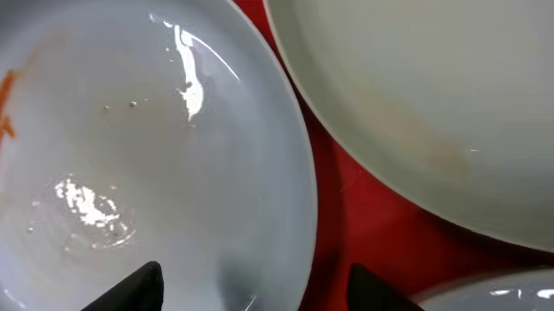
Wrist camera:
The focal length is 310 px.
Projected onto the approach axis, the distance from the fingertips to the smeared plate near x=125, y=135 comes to 0.046 meters.
